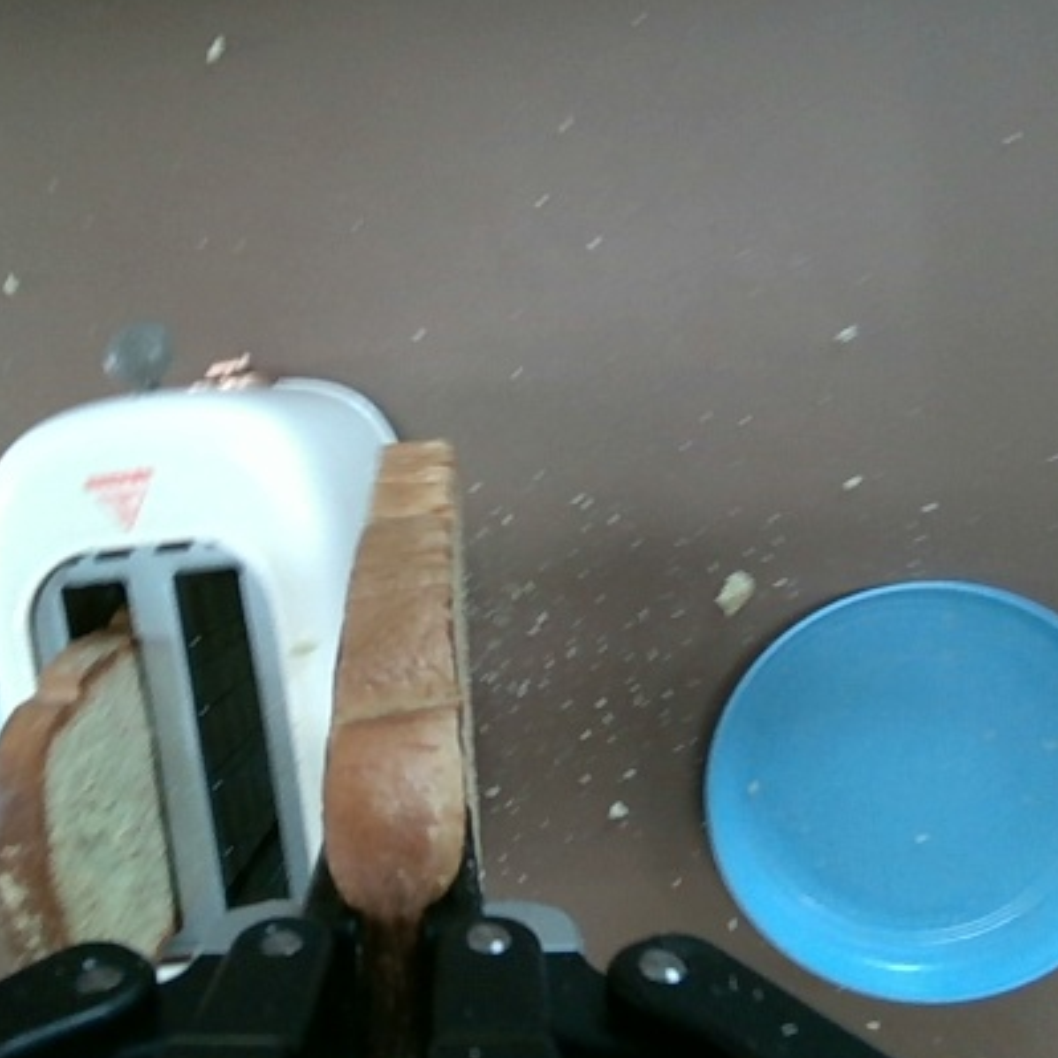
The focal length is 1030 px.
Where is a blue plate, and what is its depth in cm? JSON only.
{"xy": [932, 772], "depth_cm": 48.1}
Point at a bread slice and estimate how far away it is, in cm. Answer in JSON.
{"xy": [78, 844], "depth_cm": 30.4}
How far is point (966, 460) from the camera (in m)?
0.474
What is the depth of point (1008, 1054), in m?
0.494
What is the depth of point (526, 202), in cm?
48.6
